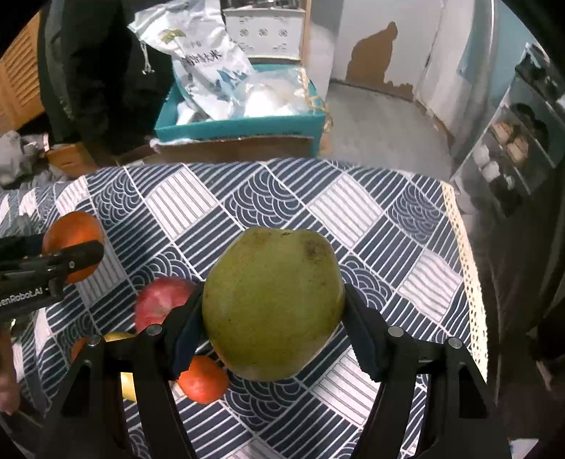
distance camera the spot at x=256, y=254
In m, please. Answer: 0.092
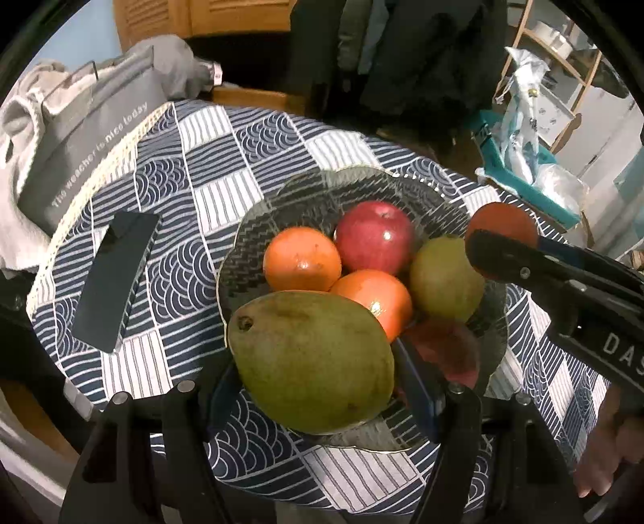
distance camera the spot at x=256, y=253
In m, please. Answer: 0.207
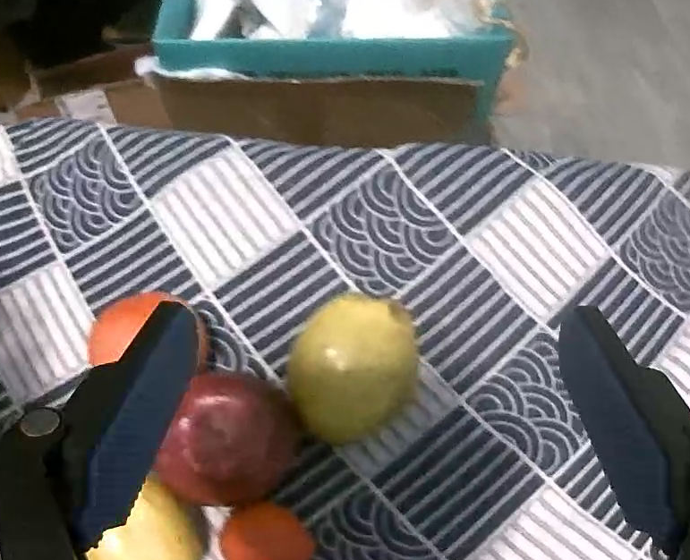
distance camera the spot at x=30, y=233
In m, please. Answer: 0.342
